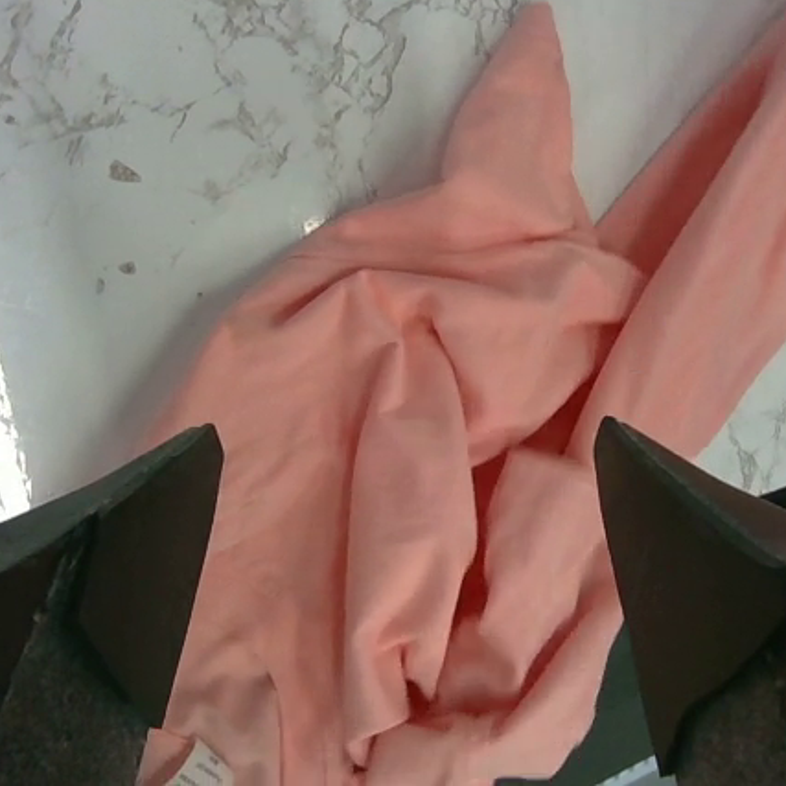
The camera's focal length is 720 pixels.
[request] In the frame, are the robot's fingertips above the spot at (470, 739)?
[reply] Yes.
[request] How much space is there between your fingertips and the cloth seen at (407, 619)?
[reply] From the fingertips, the distance to the cloth comes to 0.166m.
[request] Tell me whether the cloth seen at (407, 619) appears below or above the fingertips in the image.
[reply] In the image, the cloth seen at (407, 619) is below the fingertips.
